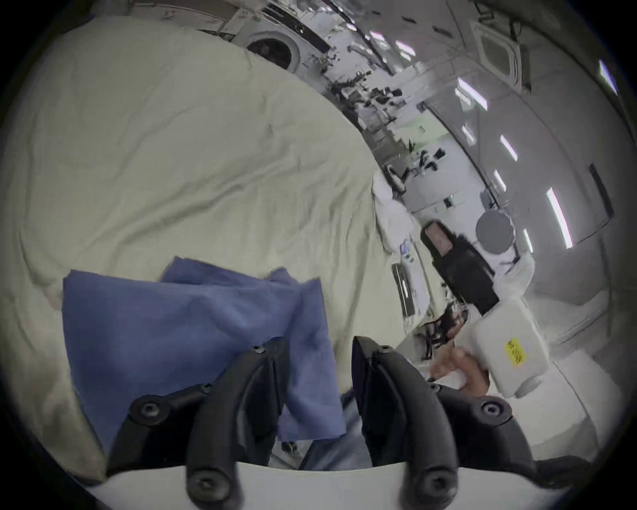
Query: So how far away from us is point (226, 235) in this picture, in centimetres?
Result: 19.4
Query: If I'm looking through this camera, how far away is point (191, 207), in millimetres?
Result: 168
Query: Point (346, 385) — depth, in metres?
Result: 0.240
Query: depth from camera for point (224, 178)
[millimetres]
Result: 209
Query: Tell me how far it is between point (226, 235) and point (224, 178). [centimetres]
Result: 8.0
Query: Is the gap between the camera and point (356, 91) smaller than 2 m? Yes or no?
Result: no
